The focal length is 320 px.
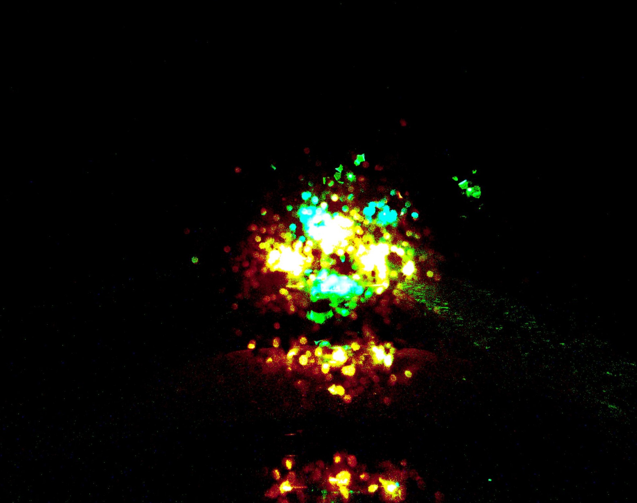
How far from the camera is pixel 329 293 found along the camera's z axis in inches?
189

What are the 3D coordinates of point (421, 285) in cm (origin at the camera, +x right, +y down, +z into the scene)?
(243, 79, 749)

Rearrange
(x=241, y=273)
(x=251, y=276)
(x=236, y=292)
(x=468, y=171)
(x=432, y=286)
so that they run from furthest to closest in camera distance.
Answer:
(x=468, y=171), (x=241, y=273), (x=251, y=276), (x=236, y=292), (x=432, y=286)

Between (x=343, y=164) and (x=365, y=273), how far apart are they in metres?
48.2

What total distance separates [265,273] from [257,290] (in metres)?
2.93

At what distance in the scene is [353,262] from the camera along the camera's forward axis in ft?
16.0

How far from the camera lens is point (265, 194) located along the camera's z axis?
7137 cm

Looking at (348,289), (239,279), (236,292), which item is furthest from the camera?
(239,279)

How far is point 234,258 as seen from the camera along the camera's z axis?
17959 millimetres

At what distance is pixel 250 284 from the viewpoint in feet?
28.5

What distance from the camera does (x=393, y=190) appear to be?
25.9 m

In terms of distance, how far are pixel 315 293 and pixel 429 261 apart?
746cm

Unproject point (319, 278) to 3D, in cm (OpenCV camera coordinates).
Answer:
(1, 42, 488)

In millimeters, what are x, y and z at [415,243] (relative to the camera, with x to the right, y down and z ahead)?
(3953, -324, 12779)

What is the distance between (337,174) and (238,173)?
1071 inches

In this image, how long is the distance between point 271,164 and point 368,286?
74.0 metres

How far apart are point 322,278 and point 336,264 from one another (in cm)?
30

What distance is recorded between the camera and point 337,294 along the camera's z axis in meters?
4.83

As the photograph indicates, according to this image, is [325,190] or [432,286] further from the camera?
[325,190]

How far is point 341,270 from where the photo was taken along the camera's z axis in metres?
4.84

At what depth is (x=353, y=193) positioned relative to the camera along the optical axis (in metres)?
48.5

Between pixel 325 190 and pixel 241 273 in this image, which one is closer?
pixel 241 273

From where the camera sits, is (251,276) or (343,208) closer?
(251,276)
